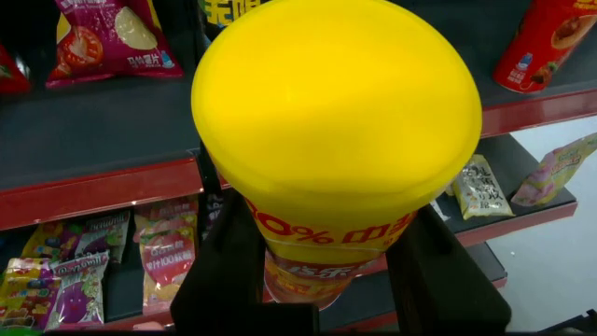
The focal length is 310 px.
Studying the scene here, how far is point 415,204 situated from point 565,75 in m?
0.507

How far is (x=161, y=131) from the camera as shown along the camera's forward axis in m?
0.334

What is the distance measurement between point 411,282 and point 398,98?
0.157 feet

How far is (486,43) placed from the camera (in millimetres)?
473

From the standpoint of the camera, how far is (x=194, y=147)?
31.8cm

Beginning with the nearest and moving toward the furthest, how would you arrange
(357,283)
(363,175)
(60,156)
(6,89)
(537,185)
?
1. (363,175)
2. (60,156)
3. (6,89)
4. (537,185)
5. (357,283)

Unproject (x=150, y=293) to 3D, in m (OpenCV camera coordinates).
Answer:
(-0.299, 0.241, 0.602)

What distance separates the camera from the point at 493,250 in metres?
1.288

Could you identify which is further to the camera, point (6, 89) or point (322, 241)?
point (6, 89)

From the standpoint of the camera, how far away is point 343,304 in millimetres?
976

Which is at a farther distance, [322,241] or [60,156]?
[60,156]

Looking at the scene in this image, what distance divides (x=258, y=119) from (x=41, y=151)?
0.364 meters

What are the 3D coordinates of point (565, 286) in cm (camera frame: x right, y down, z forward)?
(107.2, 45.3, 121.2)

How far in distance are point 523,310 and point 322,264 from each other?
1.448m

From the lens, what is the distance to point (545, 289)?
119.9 cm

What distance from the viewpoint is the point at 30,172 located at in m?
0.293

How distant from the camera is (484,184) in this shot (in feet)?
2.616

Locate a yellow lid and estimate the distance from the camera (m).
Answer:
[337, 121], 0.061 m
